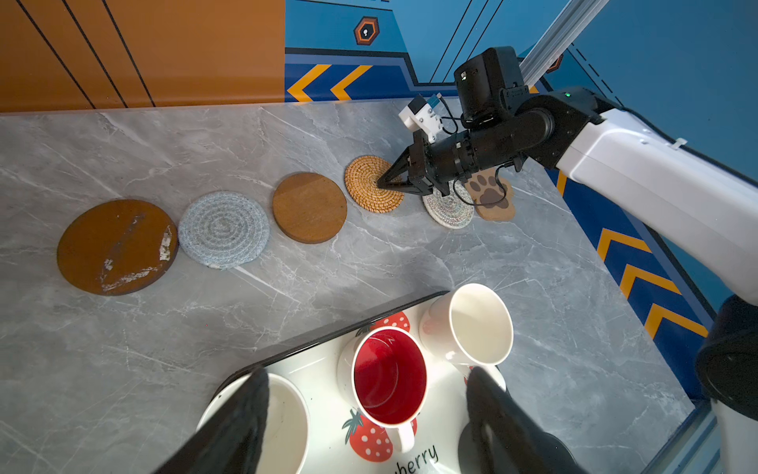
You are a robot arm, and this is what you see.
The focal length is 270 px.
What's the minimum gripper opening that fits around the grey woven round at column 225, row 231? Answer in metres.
0.108
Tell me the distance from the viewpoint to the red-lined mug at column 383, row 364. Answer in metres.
0.339
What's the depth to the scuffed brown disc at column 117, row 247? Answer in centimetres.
30.4
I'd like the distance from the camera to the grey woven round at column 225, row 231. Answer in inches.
13.8
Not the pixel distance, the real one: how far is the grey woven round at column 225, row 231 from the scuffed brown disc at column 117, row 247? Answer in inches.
4.3
